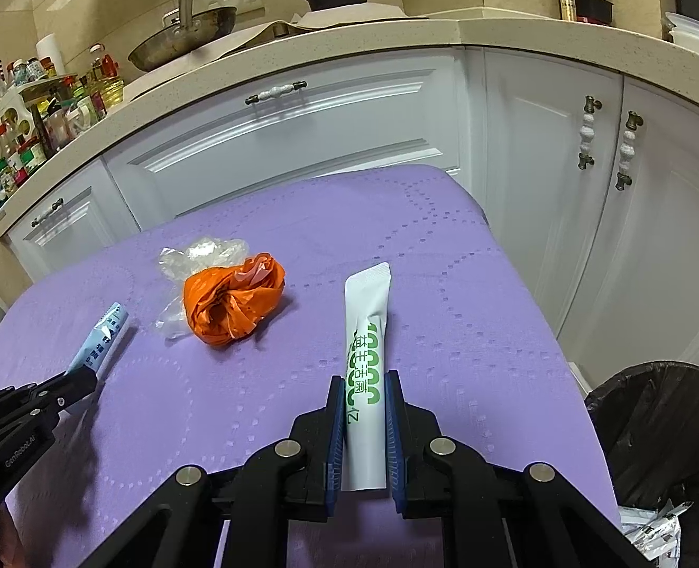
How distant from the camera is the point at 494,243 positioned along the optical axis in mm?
202

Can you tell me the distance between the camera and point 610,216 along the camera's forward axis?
1.217ft

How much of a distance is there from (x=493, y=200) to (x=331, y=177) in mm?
554

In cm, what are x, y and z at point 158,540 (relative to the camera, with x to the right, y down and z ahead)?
(-4.4, 5.5, 4.5)

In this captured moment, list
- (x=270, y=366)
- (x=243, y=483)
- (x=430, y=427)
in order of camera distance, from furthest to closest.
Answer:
(x=270, y=366) → (x=430, y=427) → (x=243, y=483)

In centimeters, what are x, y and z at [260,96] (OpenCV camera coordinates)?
(-16.9, -35.4, 52.3)

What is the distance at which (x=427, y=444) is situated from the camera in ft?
0.25

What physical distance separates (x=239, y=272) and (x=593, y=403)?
0.24 meters

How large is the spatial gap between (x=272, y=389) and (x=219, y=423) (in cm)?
3.3

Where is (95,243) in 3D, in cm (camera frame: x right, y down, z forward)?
(-60.1, -10.9, 59.3)

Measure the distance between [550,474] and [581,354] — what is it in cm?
64.3

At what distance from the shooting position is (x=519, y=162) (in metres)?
0.56

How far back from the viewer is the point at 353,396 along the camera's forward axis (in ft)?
0.36

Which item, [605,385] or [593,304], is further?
[593,304]

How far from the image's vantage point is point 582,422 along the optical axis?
104 mm

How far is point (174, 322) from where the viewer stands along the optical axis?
18.5cm

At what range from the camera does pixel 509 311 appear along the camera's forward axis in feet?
0.51

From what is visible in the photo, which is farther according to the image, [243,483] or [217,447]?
[217,447]

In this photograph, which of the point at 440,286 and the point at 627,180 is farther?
the point at 627,180

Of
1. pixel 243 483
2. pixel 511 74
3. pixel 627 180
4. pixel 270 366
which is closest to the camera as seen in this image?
pixel 243 483

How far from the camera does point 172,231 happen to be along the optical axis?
0.32 metres

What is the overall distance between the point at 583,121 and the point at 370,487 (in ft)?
1.64

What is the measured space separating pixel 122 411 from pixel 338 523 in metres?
0.15
